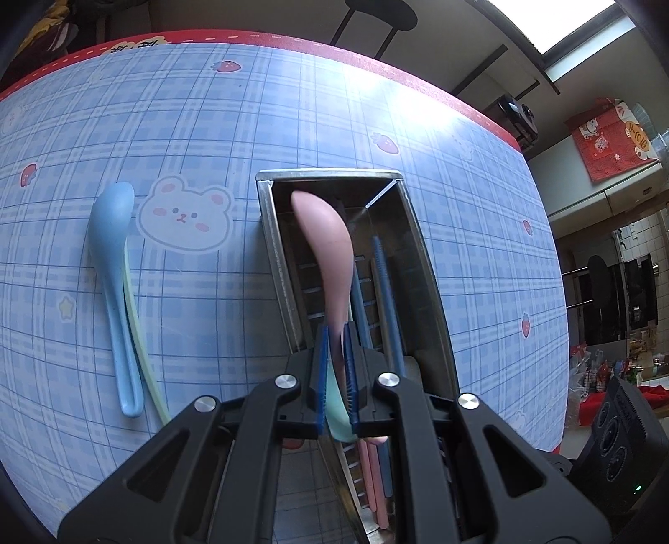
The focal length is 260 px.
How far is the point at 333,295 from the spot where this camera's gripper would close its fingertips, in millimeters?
24

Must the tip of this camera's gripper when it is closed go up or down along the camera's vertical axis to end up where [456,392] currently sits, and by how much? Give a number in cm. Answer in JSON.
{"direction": "down", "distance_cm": 4.5}

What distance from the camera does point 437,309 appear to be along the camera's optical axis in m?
0.150

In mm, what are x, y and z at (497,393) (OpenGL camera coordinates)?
(174, -132, -212)

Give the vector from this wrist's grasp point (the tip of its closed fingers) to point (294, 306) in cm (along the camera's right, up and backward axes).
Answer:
(-1.8, 1.8, 1.3)

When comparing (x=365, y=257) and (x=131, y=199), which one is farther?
(x=365, y=257)

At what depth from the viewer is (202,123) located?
16.2 centimetres

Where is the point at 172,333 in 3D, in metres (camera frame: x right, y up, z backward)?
(-0.094, -0.038, -0.126)

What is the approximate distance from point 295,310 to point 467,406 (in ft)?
0.271

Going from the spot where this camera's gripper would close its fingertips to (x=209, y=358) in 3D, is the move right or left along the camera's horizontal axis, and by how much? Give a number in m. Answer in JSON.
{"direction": "left", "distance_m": 0.072}

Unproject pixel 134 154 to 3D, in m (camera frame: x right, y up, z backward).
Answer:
(-0.149, 0.085, -0.135)

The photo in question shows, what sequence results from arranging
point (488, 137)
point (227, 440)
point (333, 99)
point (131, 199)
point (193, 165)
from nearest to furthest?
point (227, 440)
point (131, 199)
point (193, 165)
point (333, 99)
point (488, 137)

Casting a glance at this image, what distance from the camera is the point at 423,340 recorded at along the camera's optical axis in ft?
0.528

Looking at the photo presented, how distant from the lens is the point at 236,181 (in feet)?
0.534

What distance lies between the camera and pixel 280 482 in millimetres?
123

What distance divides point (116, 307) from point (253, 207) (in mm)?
110

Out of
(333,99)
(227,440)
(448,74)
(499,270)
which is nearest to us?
(227,440)

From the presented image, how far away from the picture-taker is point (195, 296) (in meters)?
0.136

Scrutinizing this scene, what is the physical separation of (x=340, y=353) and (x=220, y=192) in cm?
12.7

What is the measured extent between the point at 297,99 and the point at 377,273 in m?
0.175

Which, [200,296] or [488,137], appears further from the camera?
[488,137]

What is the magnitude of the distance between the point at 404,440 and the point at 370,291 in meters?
0.130

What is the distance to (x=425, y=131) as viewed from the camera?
264 millimetres

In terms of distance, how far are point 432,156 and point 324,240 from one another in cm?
20.5

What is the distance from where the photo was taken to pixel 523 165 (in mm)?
385

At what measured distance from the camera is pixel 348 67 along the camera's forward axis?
0.248 meters

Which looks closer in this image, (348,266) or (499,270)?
(348,266)
